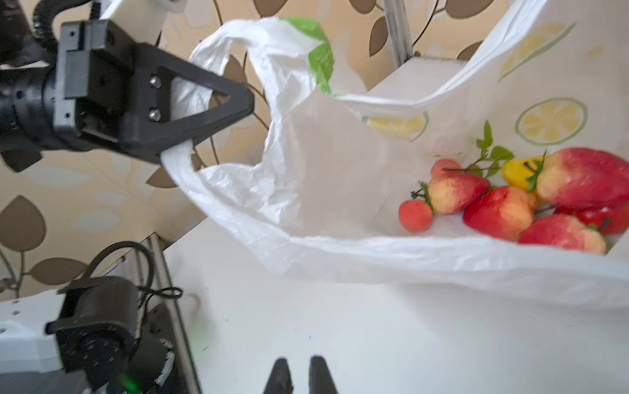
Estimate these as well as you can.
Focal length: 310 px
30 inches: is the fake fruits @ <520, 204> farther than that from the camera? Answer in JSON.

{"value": false}

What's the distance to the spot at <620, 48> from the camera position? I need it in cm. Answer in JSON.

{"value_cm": 25.8}

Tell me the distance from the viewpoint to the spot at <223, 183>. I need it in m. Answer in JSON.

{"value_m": 0.210}

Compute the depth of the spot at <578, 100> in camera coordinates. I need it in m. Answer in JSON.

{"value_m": 0.301}

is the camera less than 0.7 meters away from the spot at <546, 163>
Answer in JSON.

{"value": true}

